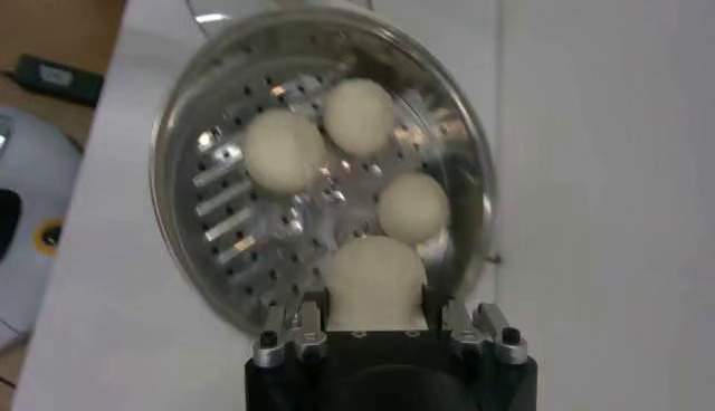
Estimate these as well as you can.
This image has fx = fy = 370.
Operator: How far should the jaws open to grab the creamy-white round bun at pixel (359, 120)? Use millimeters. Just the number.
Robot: 67
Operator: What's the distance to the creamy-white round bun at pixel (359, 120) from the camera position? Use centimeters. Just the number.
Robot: 34
